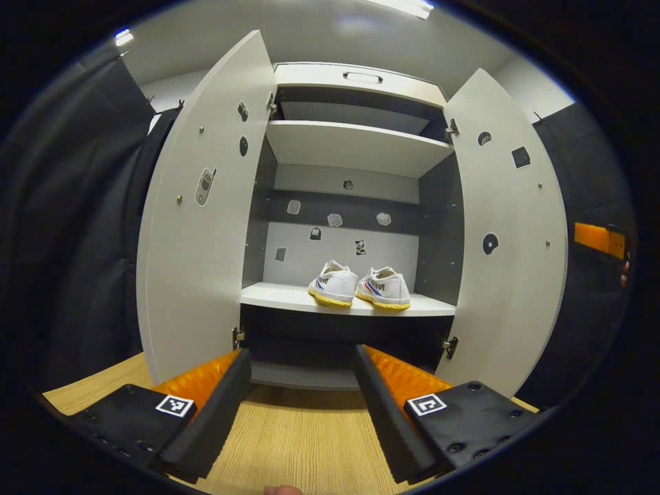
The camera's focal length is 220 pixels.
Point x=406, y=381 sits 93 millimeters from the camera.
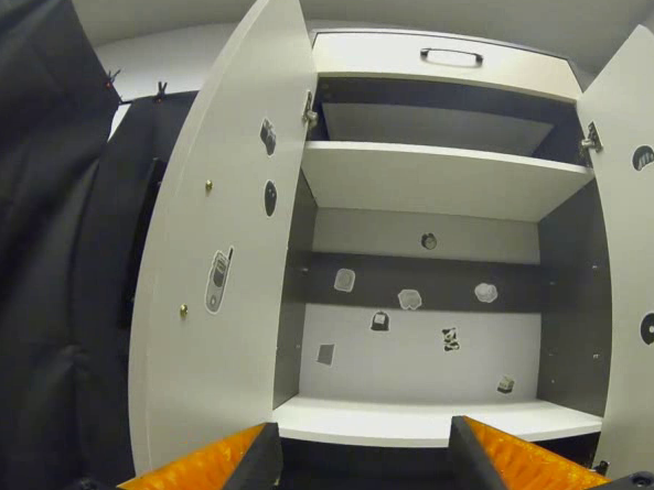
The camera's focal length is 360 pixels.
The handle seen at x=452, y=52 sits 519 millimeters from the camera.
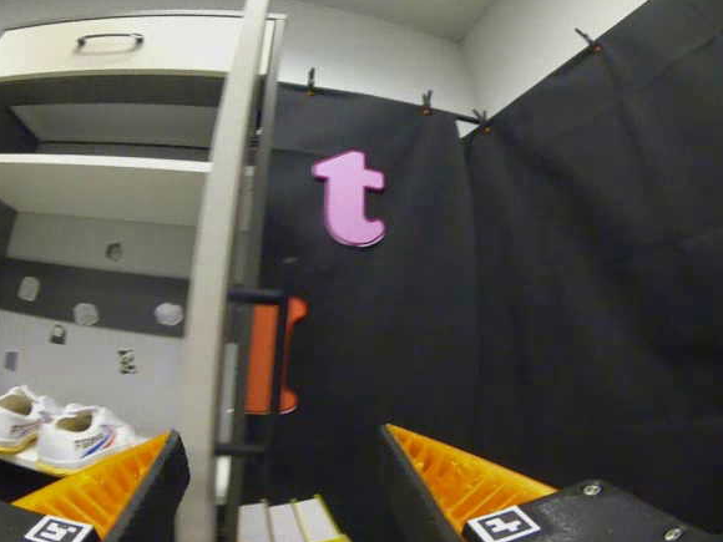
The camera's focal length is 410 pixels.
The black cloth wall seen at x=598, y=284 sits 738 millimeters from the camera.
